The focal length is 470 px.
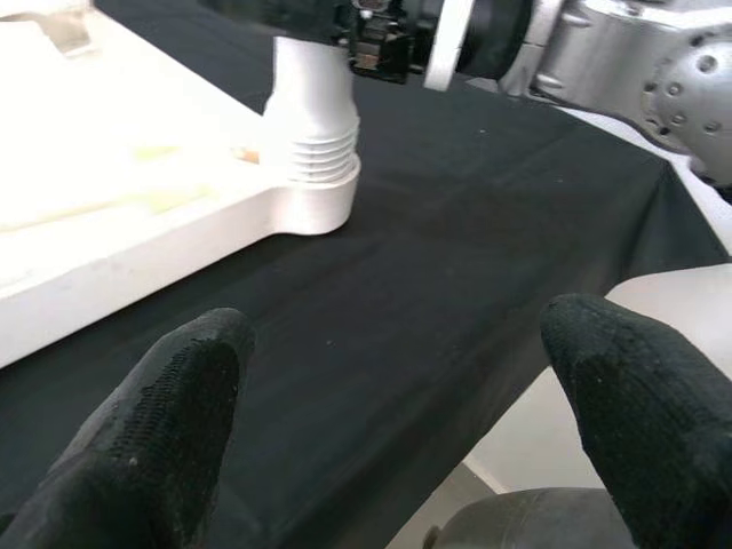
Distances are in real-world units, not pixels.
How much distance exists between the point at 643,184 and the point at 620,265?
99mm

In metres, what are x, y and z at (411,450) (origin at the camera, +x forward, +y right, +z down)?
(0.256, 0.024, 0.095)

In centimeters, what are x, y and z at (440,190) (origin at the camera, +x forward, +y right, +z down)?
(41.1, 6.5, -7.2)

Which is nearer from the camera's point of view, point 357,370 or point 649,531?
point 649,531

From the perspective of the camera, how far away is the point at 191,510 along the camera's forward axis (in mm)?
68

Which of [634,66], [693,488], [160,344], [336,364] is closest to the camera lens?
[693,488]

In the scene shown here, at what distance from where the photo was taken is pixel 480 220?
0.393 meters

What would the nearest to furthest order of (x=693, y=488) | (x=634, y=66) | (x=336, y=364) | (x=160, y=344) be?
(x=693, y=488)
(x=160, y=344)
(x=634, y=66)
(x=336, y=364)

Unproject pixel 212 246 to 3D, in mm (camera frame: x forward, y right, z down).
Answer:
(284, -91, -16)

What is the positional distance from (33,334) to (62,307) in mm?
17

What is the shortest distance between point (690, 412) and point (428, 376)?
0.727ft

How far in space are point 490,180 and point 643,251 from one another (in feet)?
0.742

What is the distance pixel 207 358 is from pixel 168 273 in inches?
8.20

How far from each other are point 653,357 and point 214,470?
7.2 centimetres

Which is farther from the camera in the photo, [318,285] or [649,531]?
[318,285]

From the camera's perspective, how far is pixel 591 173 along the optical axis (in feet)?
1.593

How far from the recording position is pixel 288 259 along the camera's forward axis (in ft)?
1.041

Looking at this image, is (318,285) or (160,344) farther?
(318,285)

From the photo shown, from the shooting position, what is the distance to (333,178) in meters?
0.299

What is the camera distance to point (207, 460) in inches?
2.95

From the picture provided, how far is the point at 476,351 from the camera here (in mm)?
304

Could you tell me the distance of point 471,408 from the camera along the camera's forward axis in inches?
11.36

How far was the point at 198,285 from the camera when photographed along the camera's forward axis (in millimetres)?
285
